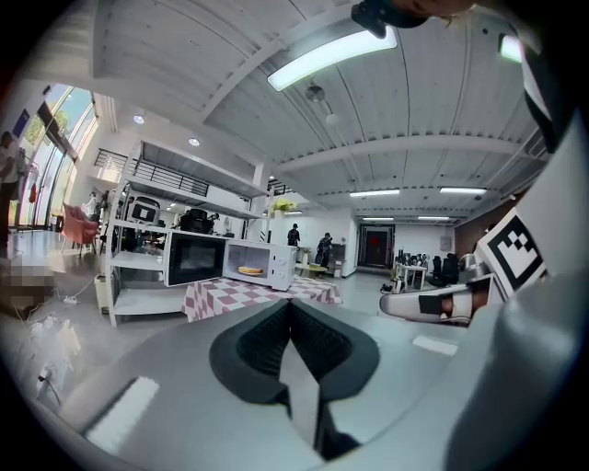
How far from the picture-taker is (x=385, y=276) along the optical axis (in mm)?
5055

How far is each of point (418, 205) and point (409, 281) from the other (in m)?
2.697

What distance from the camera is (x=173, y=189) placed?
1117 mm

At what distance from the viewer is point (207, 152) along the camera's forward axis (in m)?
3.167

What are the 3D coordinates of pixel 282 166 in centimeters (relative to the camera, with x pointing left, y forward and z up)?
(21.6, 299.9, 143.4)

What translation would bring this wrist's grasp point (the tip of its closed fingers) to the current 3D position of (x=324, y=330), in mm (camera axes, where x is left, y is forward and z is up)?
(-10, -45, -2)

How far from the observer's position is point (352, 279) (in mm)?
4576

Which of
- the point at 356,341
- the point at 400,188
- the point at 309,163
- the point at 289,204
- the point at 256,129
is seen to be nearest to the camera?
the point at 356,341

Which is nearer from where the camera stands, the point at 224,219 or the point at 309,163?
the point at 309,163

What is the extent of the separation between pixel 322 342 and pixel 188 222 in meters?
2.274

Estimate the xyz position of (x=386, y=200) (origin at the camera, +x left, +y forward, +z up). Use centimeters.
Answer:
(-313.5, 398.6, 97.5)

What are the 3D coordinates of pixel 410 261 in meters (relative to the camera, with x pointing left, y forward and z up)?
(-3.945, 3.695, -1.064)

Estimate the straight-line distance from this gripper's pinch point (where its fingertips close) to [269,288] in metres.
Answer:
0.707

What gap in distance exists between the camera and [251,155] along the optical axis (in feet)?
8.111

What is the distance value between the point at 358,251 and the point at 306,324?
608.7 cm

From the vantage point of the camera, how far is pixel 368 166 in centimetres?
265.6

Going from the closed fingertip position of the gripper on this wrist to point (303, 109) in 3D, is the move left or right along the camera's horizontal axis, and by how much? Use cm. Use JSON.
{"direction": "right", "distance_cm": 15.7}

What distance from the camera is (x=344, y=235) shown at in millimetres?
4729

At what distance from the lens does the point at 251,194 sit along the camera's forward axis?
7.728ft

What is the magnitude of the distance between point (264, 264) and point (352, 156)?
7.371ft

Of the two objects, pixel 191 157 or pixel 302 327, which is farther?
pixel 191 157

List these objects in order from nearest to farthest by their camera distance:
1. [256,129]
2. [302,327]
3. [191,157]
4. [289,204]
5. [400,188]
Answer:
[302,327], [289,204], [191,157], [256,129], [400,188]

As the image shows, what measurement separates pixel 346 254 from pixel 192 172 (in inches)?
188.42

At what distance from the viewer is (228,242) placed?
0.804 meters

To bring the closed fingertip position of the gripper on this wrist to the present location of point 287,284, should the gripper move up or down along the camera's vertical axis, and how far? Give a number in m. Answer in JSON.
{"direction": "down", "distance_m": 0.240}

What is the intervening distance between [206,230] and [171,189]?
3.224 feet
